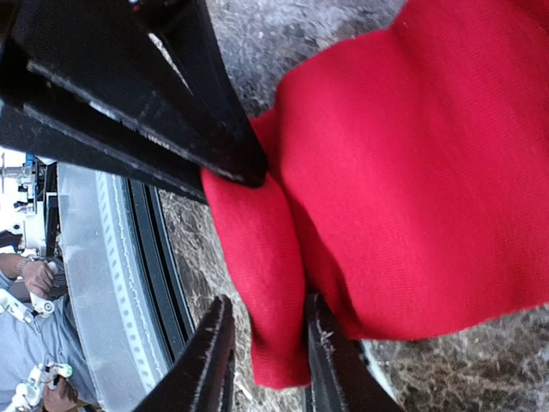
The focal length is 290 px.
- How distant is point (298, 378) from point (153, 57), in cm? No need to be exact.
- That's roughly 9 centimeters.
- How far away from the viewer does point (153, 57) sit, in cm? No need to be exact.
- Depth: 5 centimeters.
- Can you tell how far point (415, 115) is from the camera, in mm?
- Maybe 60 millimeters.
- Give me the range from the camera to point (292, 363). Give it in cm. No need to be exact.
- Estimated at 8 centimeters.
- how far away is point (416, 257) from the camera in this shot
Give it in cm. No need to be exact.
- Its depth is about 6 centimeters.
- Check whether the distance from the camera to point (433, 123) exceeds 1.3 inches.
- yes
